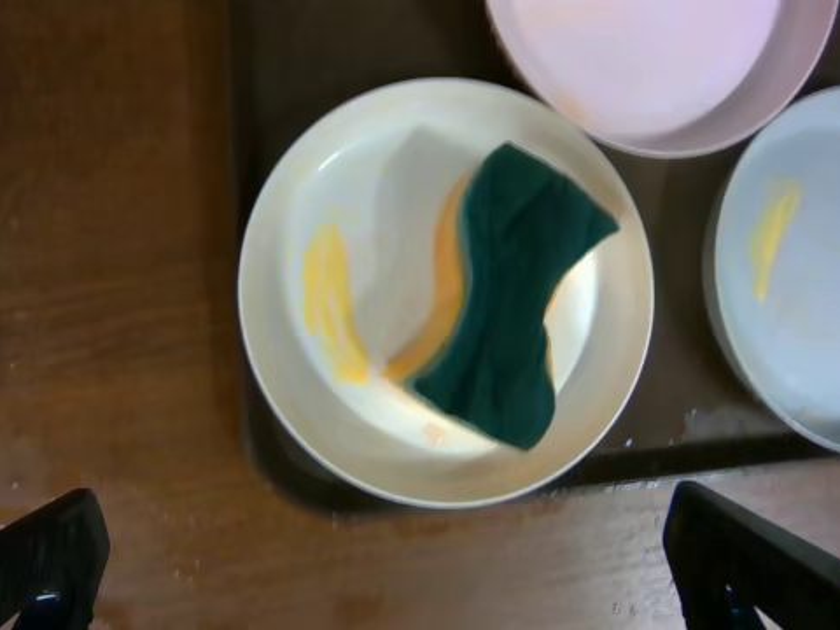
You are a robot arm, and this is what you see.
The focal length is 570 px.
To line up with the green sponge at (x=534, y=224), the gripper must shift right.
To center the small tray at (x=324, y=49) on the tool axis, the gripper moves 1.2 in left and 2.7 in up.
The green sponge lies ahead of the gripper tips, along the gripper axis, by 6.3 in.
For the fingertips to be even with the small tray at (x=324, y=49), the arm must advance 8.8 in.
